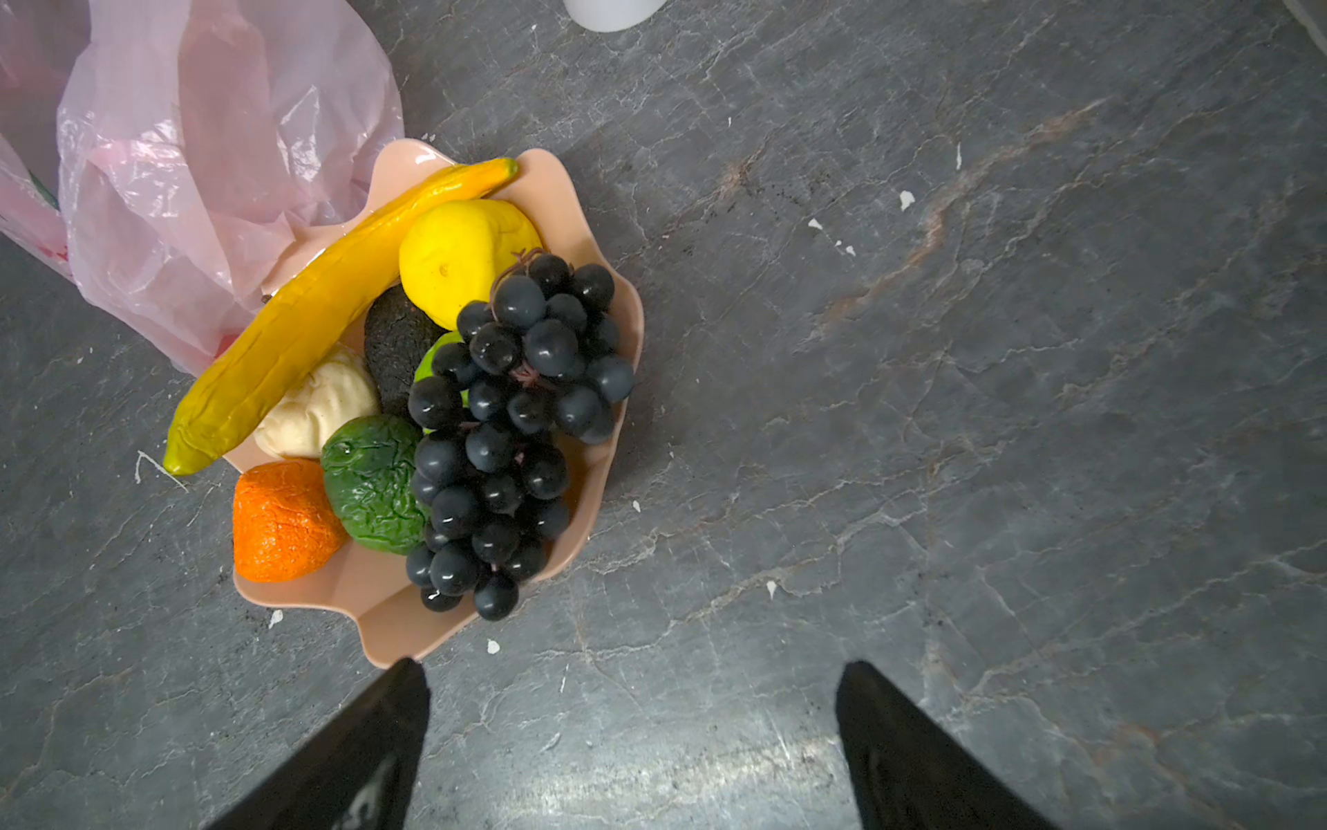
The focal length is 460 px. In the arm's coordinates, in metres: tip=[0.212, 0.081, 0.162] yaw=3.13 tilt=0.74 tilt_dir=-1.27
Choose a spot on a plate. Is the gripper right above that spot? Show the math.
Plate: at (360, 585)
Spot straight below the gripper: (711, 589)
Error right in the image ≈ -0.175 m
Error up in the image ≈ 0.002 m
Image right, in the arm's axes = (cos(yaw), sin(yaw)) = (cos(3.13), sin(3.13)) = (-1.000, 0.012)
Image up, in the arm's axes = (-sin(yaw), cos(yaw)) = (-0.012, -1.000)
Move = error right × image right + error up × image up = -0.175 × (-1.000, 0.012) + 0.002 × (-0.012, -1.000) = (0.175, -0.004) m
New position = tip + move = (0.212, 0.081) + (0.175, -0.004) = (0.387, 0.077) m
Length of the move = √(0.175² + (-0.004)²) = 0.175 m
Lined up (within 0.02 m)? 0.175 ≥ 0.02, so no
